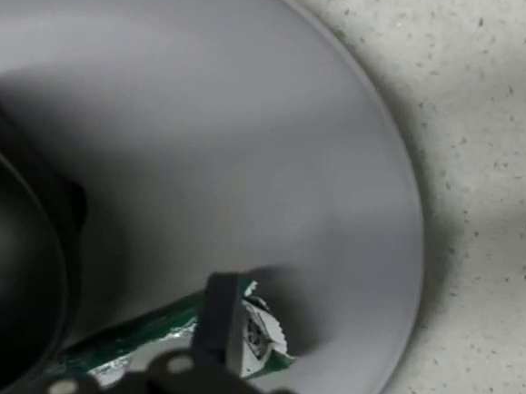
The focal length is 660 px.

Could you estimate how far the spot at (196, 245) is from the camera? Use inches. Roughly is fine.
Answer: around 11 inches
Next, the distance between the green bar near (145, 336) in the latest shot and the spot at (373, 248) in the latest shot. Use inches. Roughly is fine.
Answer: around 4 inches
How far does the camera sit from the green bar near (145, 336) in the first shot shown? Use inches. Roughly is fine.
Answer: around 11 inches
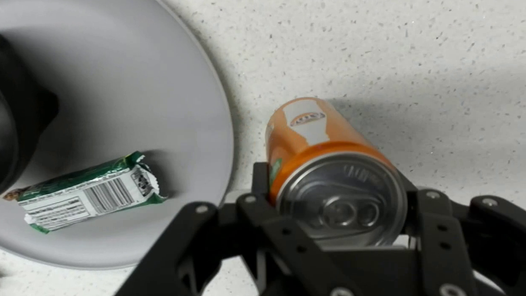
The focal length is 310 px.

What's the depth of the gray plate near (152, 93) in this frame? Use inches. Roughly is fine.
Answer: around 9 inches
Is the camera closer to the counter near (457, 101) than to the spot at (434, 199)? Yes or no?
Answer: no
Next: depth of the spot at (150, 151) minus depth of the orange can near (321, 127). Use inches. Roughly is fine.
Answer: around 4 inches
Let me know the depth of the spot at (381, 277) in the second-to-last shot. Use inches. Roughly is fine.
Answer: around 11 inches
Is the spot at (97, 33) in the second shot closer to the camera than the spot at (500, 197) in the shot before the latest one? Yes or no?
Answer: yes
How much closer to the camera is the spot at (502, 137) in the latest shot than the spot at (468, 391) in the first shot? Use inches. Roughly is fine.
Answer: 2 inches
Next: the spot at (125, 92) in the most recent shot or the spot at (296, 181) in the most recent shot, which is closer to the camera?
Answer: the spot at (296, 181) in the most recent shot
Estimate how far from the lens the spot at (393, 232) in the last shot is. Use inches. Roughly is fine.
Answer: around 5 inches
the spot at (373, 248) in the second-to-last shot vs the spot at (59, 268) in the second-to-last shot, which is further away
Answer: the spot at (373, 248) in the second-to-last shot
